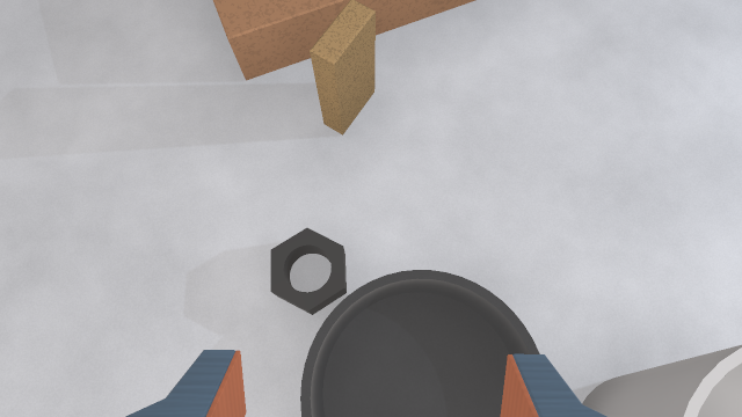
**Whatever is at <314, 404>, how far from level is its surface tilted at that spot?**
approx. 79°

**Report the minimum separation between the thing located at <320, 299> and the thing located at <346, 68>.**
approx. 0.06 m

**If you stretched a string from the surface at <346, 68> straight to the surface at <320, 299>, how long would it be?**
approx. 0.10 m

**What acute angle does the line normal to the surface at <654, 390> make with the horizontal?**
approx. 8°

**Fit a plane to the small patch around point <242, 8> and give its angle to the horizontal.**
approx. 0°

